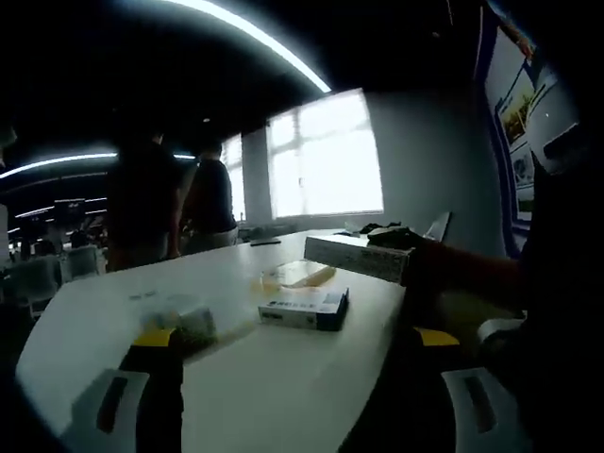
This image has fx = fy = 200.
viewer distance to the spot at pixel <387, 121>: 2.05 metres.
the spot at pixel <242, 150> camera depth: 3.53 metres.
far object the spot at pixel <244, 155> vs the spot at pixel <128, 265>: The spot at pixel <244, 155>.
